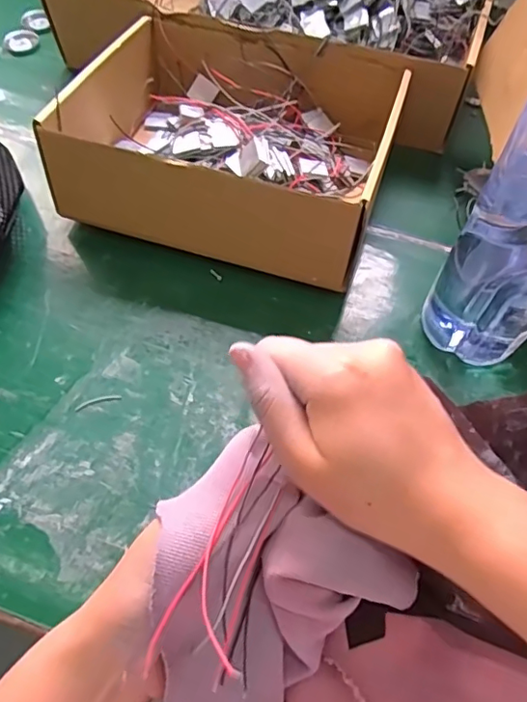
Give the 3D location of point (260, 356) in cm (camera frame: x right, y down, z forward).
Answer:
(-0.1, 0.2, 21.4)

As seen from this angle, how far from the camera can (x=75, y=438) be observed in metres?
0.31

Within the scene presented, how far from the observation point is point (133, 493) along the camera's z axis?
29.9cm

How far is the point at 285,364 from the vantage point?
0.21 metres

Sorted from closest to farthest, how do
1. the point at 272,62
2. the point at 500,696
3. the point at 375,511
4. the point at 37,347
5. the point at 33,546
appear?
the point at 375,511 → the point at 500,696 → the point at 33,546 → the point at 37,347 → the point at 272,62

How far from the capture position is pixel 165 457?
1.016 ft

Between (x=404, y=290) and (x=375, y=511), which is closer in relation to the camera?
(x=375, y=511)

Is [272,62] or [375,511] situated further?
[272,62]

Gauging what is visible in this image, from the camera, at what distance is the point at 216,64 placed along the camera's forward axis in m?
0.43

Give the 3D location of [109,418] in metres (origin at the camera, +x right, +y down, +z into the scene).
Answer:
(-0.089, 0.039, 0.320)

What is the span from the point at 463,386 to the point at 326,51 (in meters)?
0.26

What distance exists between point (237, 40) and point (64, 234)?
0.20m

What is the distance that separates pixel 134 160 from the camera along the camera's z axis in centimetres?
32.7

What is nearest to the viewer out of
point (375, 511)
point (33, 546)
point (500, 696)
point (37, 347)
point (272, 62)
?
point (375, 511)

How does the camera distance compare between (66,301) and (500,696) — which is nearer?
(500,696)

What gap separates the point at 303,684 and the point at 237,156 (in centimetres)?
31.9

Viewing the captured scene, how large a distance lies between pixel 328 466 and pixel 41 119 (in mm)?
273

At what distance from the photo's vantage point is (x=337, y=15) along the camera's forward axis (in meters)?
0.48

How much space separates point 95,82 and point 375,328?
25.4cm

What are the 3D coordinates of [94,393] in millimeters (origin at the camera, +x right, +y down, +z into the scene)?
(-100, 25, 328)

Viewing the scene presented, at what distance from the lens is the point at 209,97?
45.9 cm

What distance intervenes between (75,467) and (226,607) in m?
0.13

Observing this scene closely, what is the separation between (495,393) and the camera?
0.33m
